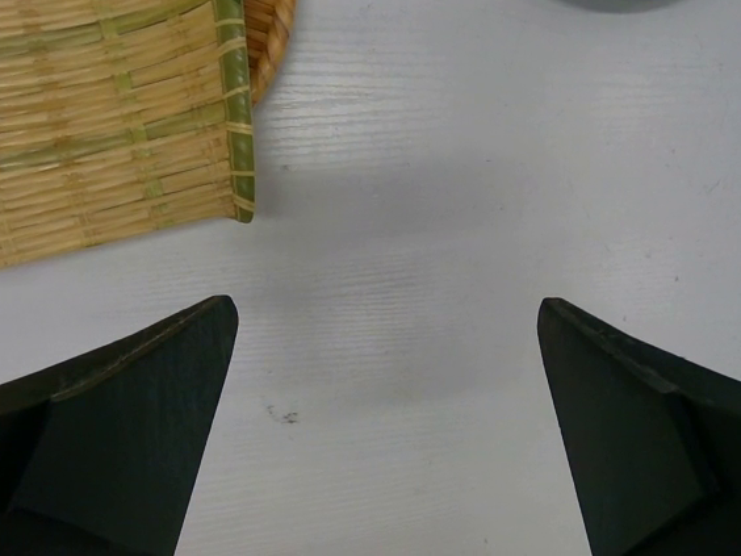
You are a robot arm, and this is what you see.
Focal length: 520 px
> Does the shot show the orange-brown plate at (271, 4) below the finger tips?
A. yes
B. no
B
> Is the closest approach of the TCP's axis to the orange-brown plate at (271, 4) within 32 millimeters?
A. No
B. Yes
A
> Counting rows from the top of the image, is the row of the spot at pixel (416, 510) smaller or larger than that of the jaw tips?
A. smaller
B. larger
B
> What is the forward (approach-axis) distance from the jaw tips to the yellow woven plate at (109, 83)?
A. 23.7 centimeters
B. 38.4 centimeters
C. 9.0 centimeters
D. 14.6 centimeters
C
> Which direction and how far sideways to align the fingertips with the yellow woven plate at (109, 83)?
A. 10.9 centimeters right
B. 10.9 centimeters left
B
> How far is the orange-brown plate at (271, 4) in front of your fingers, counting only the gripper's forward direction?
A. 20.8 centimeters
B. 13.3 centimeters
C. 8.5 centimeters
B
